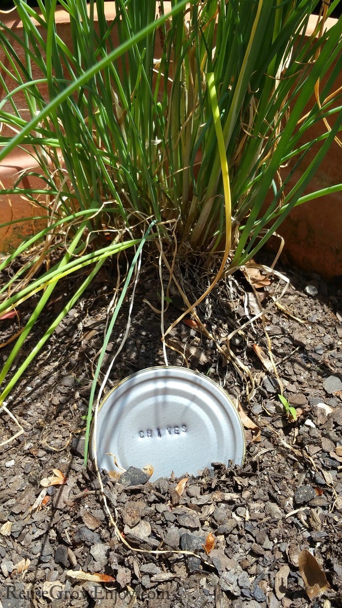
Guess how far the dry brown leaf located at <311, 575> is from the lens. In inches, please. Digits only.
10.0
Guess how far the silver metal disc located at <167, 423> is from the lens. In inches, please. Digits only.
11.7
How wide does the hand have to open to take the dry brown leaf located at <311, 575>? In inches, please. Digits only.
0.4
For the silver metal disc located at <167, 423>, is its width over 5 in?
no
